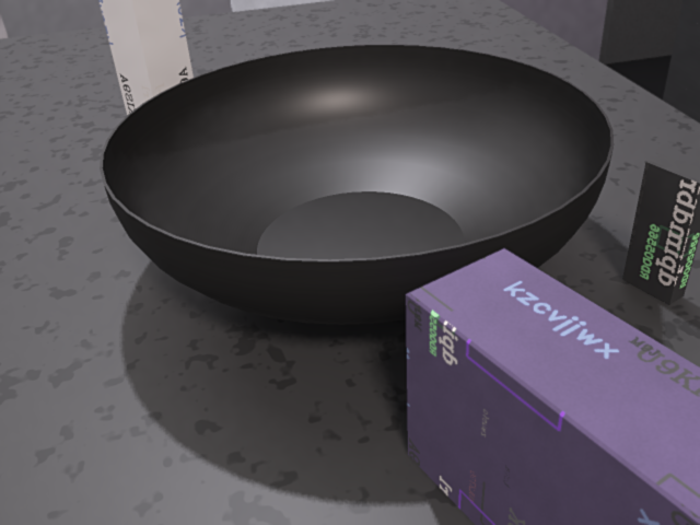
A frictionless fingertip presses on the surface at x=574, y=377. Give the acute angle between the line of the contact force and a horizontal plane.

roughly 90°

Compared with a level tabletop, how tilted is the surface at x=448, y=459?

roughly 90°

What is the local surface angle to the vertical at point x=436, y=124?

roughly 49°

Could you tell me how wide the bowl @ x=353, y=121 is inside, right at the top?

roughly 0.23 m

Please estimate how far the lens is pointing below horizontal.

roughly 34°

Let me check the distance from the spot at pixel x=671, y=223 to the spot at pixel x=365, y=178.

roughly 0.18 m

